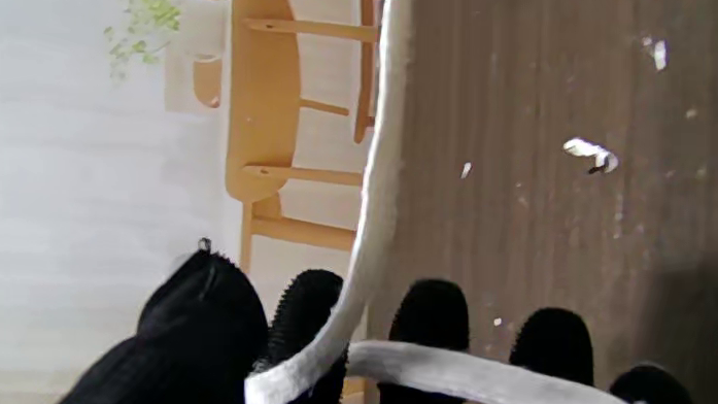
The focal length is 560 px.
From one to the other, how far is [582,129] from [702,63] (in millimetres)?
45

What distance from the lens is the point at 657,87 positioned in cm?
14.4

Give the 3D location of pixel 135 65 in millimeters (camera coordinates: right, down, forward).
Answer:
(-165, -99, 422)

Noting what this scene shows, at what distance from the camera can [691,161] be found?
131 mm

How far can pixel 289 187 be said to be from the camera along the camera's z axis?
1.425ft

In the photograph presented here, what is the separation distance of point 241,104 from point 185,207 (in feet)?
0.291

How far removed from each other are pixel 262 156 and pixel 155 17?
0.126m

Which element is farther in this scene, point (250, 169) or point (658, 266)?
point (250, 169)

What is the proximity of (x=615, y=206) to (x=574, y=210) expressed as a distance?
19mm

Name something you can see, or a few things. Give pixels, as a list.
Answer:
- lace [383,159]

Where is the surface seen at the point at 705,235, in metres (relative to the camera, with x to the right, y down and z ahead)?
(0.076, 0.008, 0.125)

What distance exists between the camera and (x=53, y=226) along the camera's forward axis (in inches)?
16.30

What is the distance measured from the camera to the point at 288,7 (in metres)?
0.442

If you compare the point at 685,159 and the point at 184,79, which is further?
the point at 184,79

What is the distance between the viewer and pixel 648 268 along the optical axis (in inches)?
5.55

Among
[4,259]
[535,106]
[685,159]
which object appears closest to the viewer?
[685,159]

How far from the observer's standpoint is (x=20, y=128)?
0.409 meters

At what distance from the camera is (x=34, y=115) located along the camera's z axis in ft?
1.346
